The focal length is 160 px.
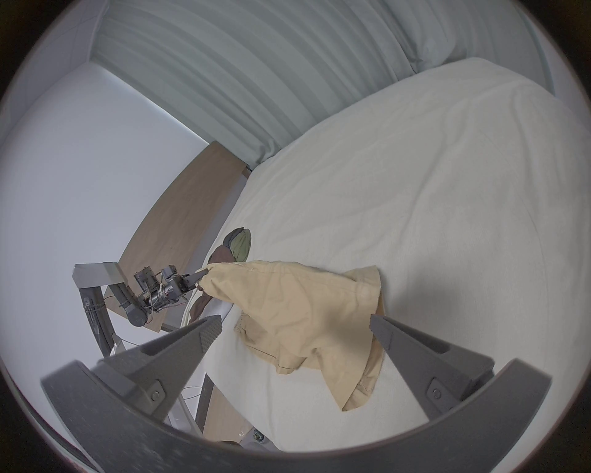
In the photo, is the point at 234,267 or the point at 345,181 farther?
the point at 345,181

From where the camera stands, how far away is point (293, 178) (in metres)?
0.69

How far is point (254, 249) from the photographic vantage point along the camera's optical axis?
0.59 metres

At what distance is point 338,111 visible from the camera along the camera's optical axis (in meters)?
0.89

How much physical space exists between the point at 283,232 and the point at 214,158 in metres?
1.16

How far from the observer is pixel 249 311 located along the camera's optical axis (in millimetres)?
280

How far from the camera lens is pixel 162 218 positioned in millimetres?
863

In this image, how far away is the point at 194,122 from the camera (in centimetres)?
103.2

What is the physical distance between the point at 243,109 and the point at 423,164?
125.4 centimetres

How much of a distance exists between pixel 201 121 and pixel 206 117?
0.06 meters

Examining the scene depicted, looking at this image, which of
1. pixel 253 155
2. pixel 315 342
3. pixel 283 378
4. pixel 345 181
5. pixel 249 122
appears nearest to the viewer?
pixel 315 342

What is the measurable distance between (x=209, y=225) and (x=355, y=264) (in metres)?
1.12

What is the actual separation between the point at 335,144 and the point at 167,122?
4.849ft

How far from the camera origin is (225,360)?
1.208ft

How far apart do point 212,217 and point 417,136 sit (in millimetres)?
1244

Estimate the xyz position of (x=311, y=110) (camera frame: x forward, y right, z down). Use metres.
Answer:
(0.937, 0.117, -0.883)

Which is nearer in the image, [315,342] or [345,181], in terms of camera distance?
[315,342]

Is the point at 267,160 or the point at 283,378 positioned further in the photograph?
the point at 267,160

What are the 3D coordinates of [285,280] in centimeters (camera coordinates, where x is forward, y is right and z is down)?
(25.9, -1.5, 7.1)

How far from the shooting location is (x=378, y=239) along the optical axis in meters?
0.27

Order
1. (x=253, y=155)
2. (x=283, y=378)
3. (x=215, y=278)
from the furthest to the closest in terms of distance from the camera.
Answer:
(x=253, y=155) → (x=215, y=278) → (x=283, y=378)

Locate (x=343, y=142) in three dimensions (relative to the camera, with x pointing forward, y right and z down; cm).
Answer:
(56.7, 19.6, -37.9)

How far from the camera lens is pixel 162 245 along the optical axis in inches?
32.67
